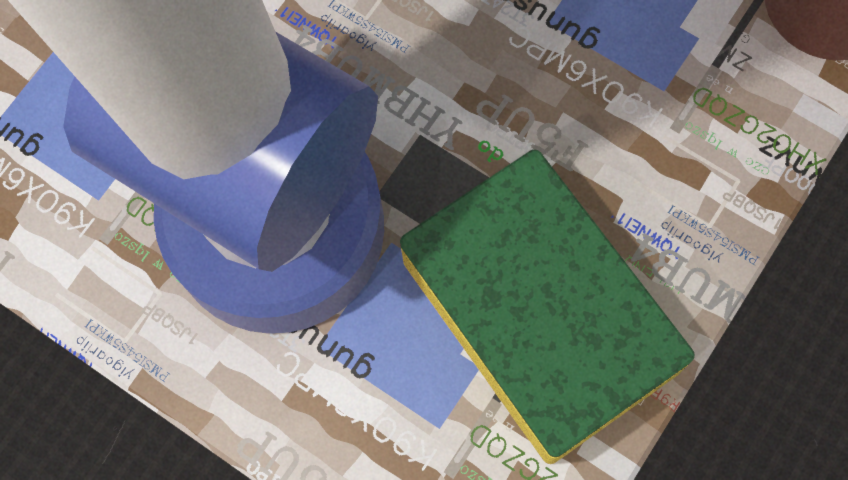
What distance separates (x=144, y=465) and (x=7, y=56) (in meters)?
0.656

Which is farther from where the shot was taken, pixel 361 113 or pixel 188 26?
pixel 361 113

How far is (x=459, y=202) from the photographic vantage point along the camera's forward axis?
1.444 ft

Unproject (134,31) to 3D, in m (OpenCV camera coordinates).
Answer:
(-0.058, -0.042, 0.242)

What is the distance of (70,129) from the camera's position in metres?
0.348

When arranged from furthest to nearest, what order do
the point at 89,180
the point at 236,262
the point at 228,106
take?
1. the point at 89,180
2. the point at 236,262
3. the point at 228,106

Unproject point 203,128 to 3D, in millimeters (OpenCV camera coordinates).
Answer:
(-55, -28, 299)

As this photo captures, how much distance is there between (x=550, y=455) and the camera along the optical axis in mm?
417

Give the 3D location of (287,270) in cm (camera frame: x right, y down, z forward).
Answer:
(-4.9, 1.1, 43.0)

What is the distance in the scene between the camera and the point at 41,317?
464mm

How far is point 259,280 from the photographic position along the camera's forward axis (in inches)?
16.89

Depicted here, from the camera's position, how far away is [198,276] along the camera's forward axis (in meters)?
0.430

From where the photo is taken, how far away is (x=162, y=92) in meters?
0.272

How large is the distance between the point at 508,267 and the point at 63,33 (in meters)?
0.223

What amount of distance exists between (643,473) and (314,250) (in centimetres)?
70.9

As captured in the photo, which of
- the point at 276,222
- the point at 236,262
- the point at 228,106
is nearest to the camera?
the point at 228,106

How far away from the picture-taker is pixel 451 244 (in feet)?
1.429

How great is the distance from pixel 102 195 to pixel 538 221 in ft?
0.571

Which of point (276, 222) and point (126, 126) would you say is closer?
point (126, 126)

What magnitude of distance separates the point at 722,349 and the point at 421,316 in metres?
0.699

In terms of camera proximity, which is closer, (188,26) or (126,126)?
(188,26)

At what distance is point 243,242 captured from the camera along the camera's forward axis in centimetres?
34.0

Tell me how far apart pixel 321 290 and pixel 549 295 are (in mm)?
81
